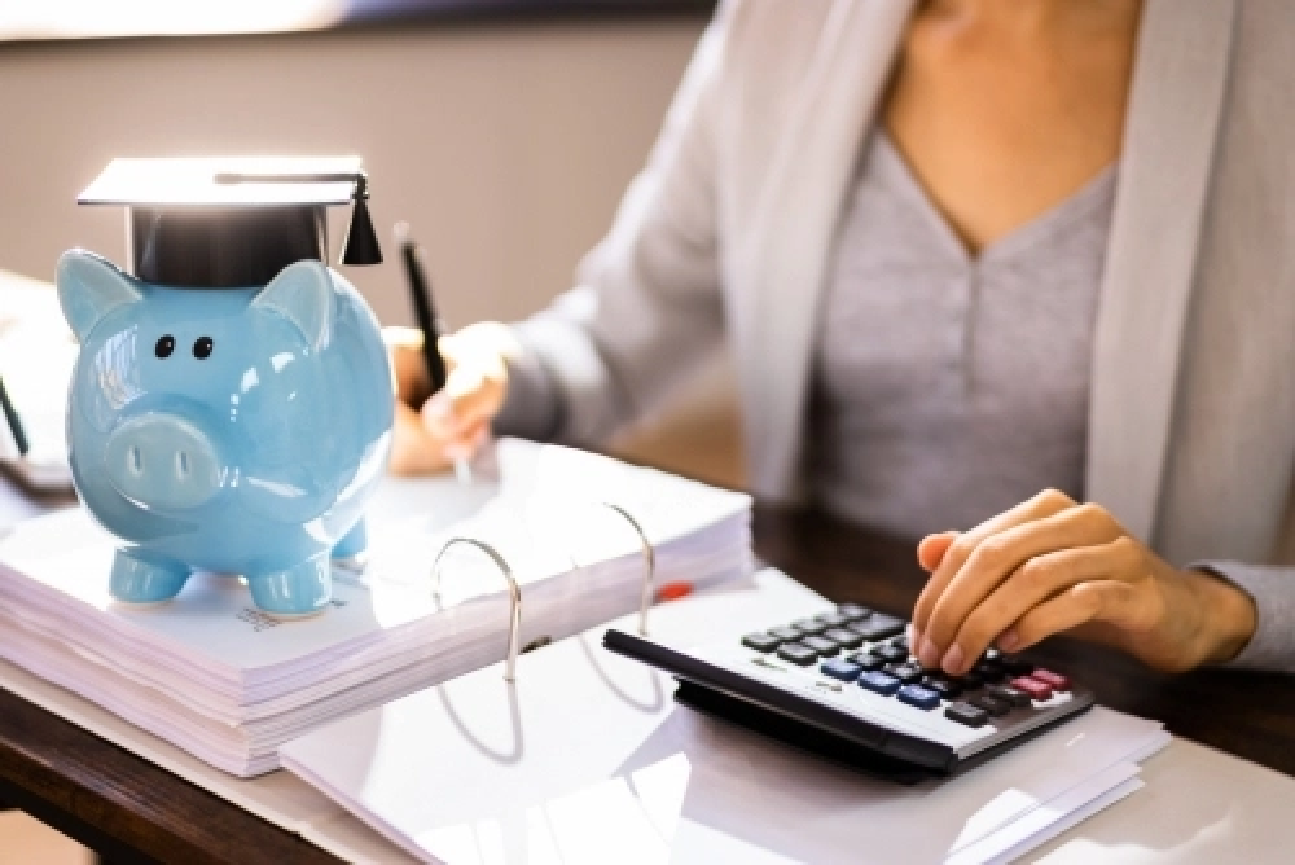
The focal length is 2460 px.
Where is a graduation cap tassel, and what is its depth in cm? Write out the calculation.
Pixel: (358, 216)
Edge pixels: (221, 172), (382, 252)
Apparent span = √((382 - 221)² + (252 - 172)²) = 180 px
True span ≈ 7.1 cm
Distance = focal length × true span / apparent span = 2460 × 7.1 / 180 = 97.0 cm
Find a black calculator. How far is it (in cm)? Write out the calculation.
Pixel: (863, 692)
Edge pixels: (604, 646), (1086, 708)
Apparent span = √((1086 - 604)² + (708 - 646)²) = 486 px
True span ≈ 18.5 cm
Distance = focal length × true span / apparent span = 2460 × 18.5 / 486 = 93.6 cm
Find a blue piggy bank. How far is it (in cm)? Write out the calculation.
Pixel: (226, 428)
Edge pixels: (86, 252), (330, 596)
Apparent span = √((330 - 86)² + (596 - 252)²) = 422 px
True span ≈ 16.0 cm
Distance = focal length × true span / apparent span = 2460 × 16.0 / 422 = 93.3 cm
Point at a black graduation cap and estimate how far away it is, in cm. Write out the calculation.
Pixel: (234, 216)
Edge pixels: (78, 203), (366, 216)
Apparent span = √((366 - 78)² + (216 - 203)²) = 288 px
True span ≈ 11.1 cm
Distance = focal length × true span / apparent span = 2460 × 11.1 / 288 = 94.8 cm
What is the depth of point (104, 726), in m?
0.950
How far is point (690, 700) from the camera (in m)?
0.952
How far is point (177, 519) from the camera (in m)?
0.932
